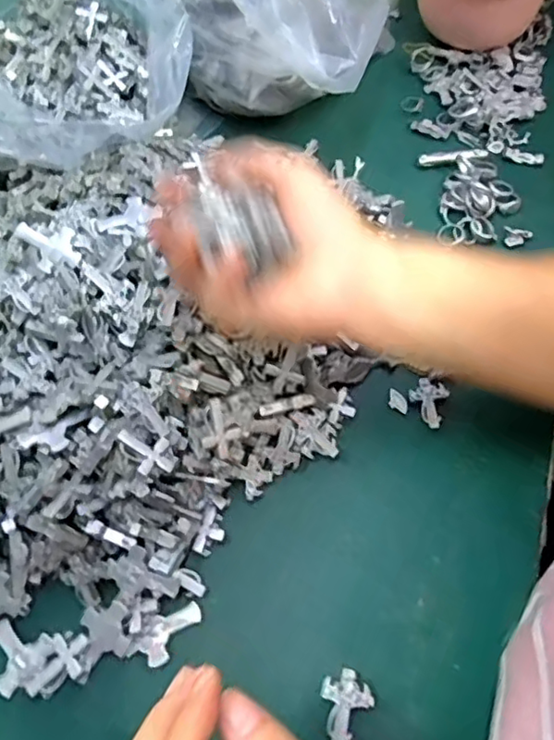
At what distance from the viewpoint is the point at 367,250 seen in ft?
0.92

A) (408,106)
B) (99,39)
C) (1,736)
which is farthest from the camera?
(408,106)

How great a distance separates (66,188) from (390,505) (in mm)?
311

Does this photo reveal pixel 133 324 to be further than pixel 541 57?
No

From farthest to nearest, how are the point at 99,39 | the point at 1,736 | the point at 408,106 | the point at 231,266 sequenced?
the point at 408,106 > the point at 99,39 > the point at 1,736 > the point at 231,266

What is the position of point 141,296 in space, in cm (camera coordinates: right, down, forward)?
(-8.3, -4.8, 37.7)

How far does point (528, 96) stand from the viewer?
1.688 ft

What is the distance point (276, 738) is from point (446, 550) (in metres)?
0.17

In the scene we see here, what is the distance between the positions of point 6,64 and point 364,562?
0.47 metres

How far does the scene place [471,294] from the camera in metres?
0.28

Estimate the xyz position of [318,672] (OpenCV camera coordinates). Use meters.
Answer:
(0.024, 0.162, 0.346)

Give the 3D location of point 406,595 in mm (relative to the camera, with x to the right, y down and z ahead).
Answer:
(76, 127, 359)

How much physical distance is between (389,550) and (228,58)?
0.39m

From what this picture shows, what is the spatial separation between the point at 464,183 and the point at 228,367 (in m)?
0.25

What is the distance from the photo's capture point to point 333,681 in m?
0.34

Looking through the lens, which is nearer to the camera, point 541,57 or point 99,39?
point 99,39

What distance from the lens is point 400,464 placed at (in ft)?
1.28

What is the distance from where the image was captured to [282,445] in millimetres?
384

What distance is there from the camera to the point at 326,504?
1.260ft

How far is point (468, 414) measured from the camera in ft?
1.30

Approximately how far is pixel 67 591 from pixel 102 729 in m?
0.07

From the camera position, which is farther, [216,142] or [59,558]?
[216,142]

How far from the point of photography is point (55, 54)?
0.46 m
